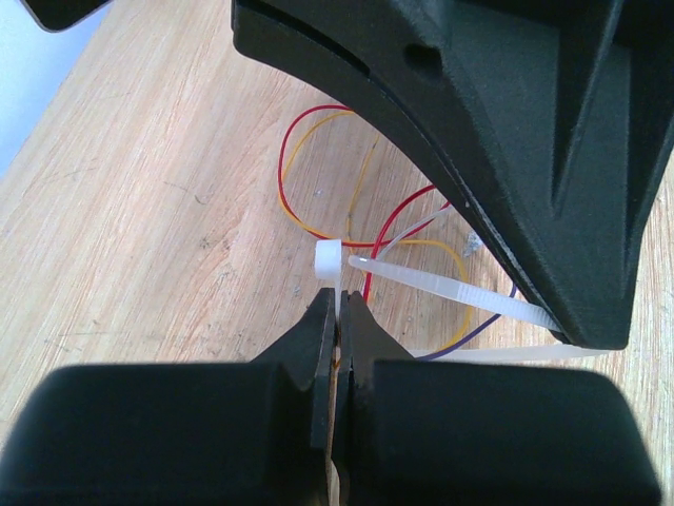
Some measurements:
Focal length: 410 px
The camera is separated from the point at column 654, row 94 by 87 mm.
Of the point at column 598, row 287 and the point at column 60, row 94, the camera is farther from the point at column 60, row 94.
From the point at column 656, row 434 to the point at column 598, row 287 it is 107 mm.
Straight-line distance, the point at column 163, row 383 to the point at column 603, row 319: 97 mm.
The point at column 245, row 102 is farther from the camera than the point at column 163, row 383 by 320 mm.
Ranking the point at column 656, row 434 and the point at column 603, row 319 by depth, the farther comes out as the point at column 656, row 434.
